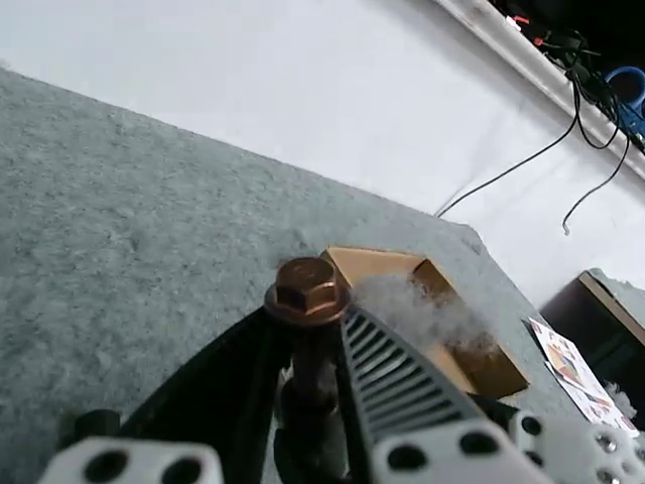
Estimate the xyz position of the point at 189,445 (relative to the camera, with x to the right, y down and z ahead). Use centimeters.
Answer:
(-2.3, 3.6, 7.9)

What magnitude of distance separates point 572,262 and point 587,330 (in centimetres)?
24.4

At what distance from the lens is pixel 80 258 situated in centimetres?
26.9

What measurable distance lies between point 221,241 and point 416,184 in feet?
1.21

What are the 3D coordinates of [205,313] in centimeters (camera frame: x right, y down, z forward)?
(-7.6, 4.7, 29.3)

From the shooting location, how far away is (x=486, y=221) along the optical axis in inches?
30.07

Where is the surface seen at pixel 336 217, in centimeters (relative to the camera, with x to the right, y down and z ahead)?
(1.5, -2.8, 52.8)

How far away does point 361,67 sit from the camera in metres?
0.49

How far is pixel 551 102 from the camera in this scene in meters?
0.62

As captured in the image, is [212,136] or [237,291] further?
[212,136]

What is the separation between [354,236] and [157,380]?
1.033ft

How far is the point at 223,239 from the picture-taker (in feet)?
1.20

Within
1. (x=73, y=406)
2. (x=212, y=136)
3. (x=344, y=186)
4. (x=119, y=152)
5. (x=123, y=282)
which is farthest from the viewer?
(x=344, y=186)

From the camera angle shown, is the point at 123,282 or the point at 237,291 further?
the point at 237,291

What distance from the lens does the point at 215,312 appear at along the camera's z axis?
0.30 meters

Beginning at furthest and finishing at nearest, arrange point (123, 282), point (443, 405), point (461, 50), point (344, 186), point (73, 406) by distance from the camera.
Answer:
point (344, 186)
point (461, 50)
point (123, 282)
point (73, 406)
point (443, 405)

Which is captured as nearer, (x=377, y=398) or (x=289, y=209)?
(x=377, y=398)

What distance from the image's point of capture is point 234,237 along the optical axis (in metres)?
0.38

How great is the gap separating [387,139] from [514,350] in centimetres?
29.3

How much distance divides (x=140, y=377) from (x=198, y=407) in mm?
163

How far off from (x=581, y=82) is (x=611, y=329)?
71.0cm

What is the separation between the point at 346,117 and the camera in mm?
523

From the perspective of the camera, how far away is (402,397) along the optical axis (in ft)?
0.30
